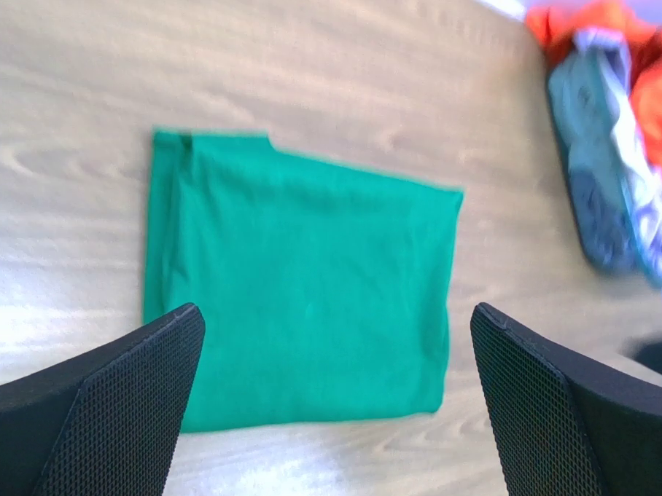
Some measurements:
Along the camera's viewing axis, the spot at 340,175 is 40 centimeters out.
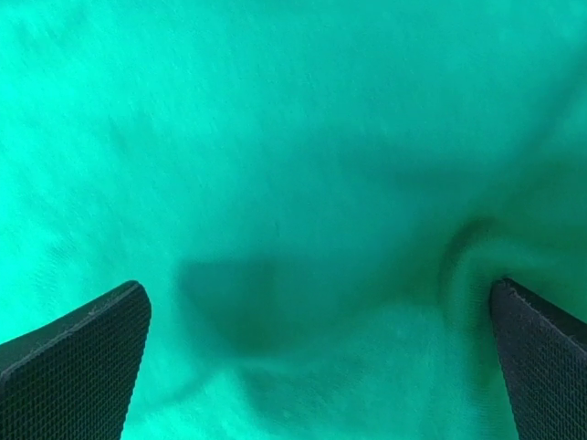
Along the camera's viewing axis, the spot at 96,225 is 19 centimeters out.
